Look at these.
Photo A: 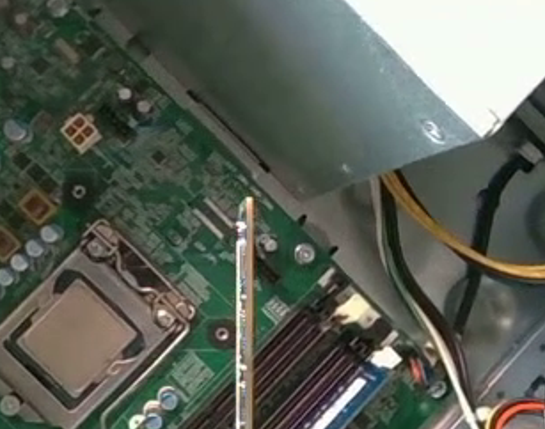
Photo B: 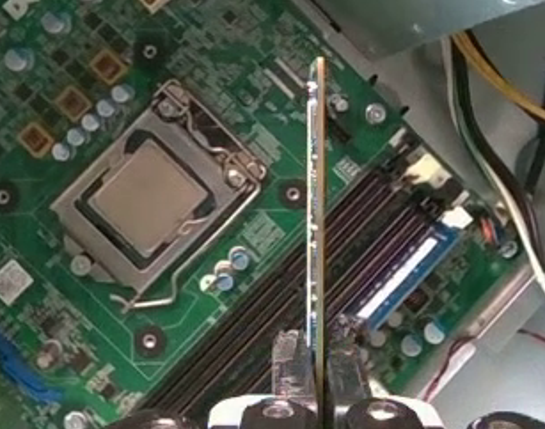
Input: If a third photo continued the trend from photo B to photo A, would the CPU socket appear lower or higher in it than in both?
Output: lower
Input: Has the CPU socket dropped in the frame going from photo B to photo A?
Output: yes
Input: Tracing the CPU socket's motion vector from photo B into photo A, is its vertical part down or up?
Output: down
